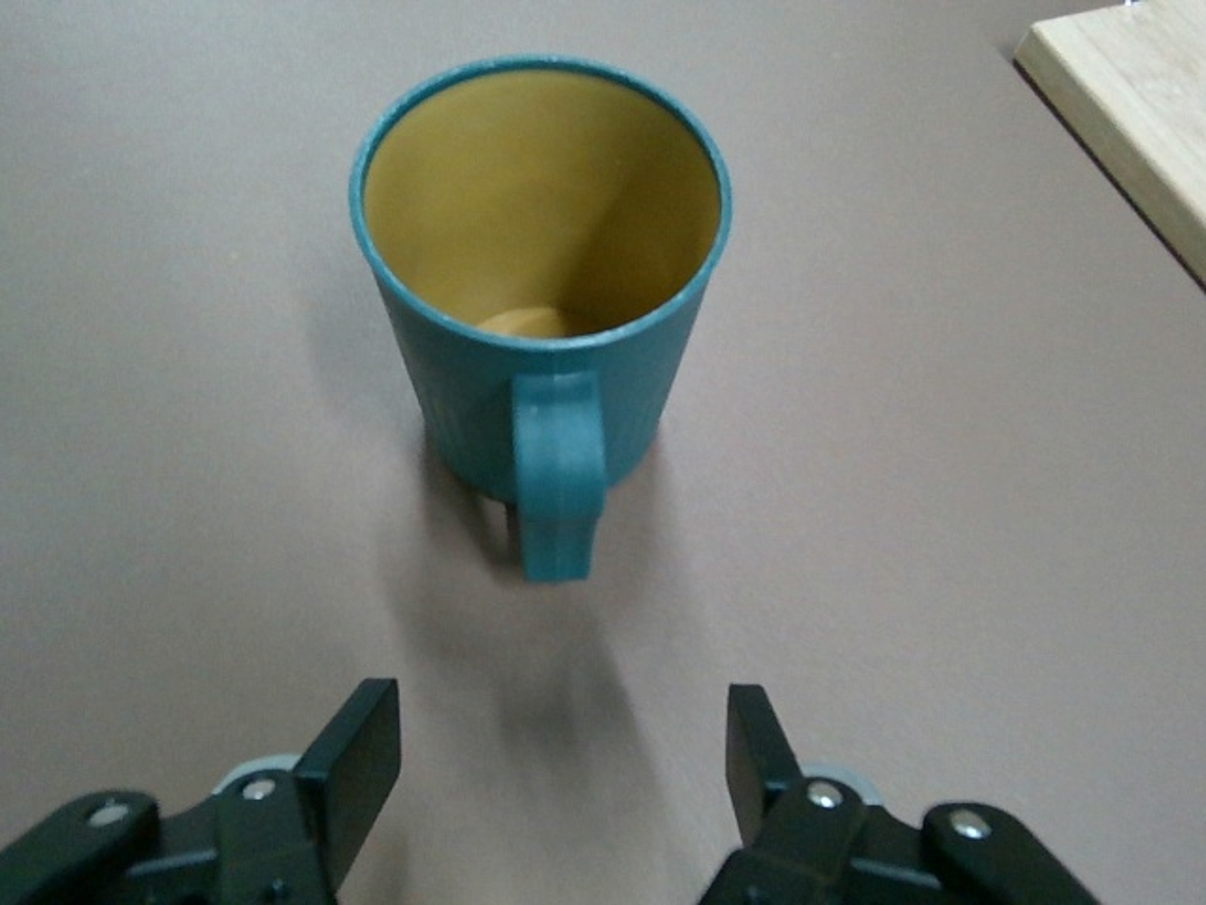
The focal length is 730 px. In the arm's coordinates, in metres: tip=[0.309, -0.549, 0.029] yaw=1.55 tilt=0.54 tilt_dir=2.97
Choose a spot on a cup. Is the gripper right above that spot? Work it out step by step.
Cup: pixel (541, 206)
Where the gripper would land: (559, 748)
Error right in the image ~ -0.009 m
Error up in the image ~ 0.143 m
Image right, in the arm's axes = (cos(yaw), sin(yaw)) = (cos(1.55), sin(1.55)) = (0.021, 1.000)
Image up, in the arm's axes = (-sin(yaw), cos(yaw)) = (-1.000, 0.021)
Move = error right * image right + error up * image up = -0.009 * (0.021, 1.000) + 0.143 * (-1.000, 0.021) = (-0.143, -0.006) m
New position = tip + move = (0.309, -0.549) + (-0.143, -0.006) = (0.166, -0.555) m
Distance to move = sqrt((-0.143)**2 + (-0.006)**2) = 0.143 m
Lined up (within 0.02 m)? 0.143 >= 0.02, so no
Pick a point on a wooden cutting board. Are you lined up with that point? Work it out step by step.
Wooden cutting board: pixel (1120, 70)
Where the gripper would land: (559, 748)
Error right in the image ~ 0.242 m
Error up in the image ~ 0.276 m
Image right, in the arm's axes = (cos(yaw), sin(yaw)) = (cos(1.55), sin(1.55)) = (0.021, 1.000)
Image up, in the arm's axes = (-sin(yaw), cos(yaw)) = (-1.000, 0.021)
Move = error right * image right + error up * image up = 0.242 * (0.021, 1.000) + 0.276 * (-1.000, 0.021) = (-0.271, 0.248) m
New position = tip + move = (0.309, -0.549) + (-0.271, 0.248) = (0.038, -0.301) m
Distance to move = sqrt((-0.271)**2 + 0.248**2) = 0.367 m
Lined up (within 0.02 m)? 0.367 >= 0.02, so no
